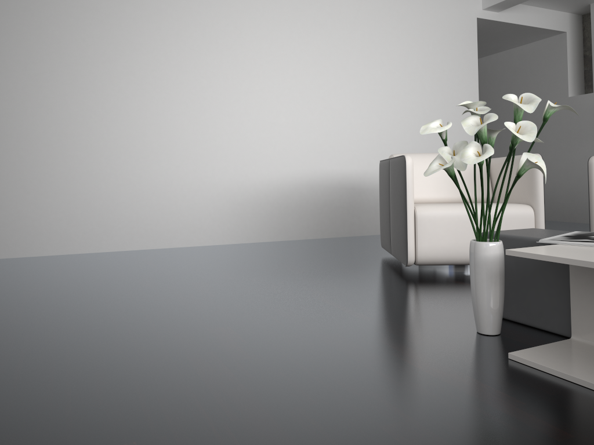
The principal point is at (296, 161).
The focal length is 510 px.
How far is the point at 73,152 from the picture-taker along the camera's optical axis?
3.80 metres

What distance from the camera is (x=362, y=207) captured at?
15.8 ft

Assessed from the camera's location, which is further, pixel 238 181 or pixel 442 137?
pixel 238 181

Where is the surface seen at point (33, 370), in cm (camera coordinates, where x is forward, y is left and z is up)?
(143, 74, -59)

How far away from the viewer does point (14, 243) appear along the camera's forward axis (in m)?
3.61

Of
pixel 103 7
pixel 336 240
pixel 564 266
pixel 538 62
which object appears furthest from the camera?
pixel 538 62

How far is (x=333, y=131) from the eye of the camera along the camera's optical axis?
15.5ft

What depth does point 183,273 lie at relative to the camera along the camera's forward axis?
2.93 m

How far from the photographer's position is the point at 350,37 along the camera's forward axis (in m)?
4.83

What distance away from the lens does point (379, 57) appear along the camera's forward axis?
496 cm

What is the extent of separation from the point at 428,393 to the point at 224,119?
331 centimetres

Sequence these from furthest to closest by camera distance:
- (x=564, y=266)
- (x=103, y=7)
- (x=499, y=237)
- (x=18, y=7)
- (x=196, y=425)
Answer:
(x=103, y=7), (x=18, y=7), (x=499, y=237), (x=564, y=266), (x=196, y=425)

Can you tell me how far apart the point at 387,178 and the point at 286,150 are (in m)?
1.41

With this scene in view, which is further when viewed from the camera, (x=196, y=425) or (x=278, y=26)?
(x=278, y=26)

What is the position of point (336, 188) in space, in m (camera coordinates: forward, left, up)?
(4.71, -0.36, -0.25)

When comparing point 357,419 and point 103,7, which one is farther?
point 103,7

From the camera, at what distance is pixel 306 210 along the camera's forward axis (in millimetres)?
4572

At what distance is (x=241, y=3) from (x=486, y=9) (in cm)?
280

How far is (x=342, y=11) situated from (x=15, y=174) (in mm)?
3092

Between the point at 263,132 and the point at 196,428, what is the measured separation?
136 inches

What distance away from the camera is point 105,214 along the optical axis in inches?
153

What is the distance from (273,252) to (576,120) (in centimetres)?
426

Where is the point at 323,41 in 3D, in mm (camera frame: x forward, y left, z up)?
(4714, -244, 1107)
